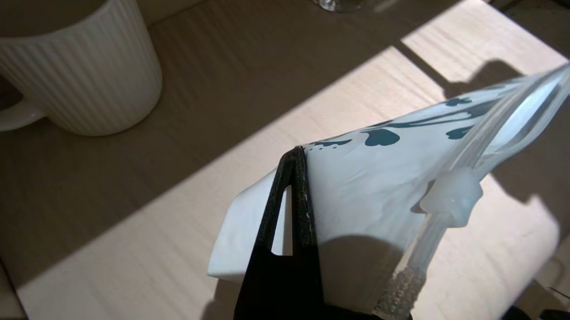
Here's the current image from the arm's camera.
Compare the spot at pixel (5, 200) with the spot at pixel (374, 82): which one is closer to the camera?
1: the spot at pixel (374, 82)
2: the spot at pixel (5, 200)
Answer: 2
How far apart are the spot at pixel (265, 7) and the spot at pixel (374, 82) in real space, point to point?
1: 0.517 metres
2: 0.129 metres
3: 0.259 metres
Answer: 2
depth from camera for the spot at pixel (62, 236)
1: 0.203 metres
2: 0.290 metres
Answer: 1
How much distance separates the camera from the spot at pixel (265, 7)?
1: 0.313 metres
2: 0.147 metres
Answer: 1
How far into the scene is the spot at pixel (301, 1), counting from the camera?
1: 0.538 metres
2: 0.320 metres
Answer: 2
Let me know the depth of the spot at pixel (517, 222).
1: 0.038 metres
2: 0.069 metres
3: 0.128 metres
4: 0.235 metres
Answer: 4
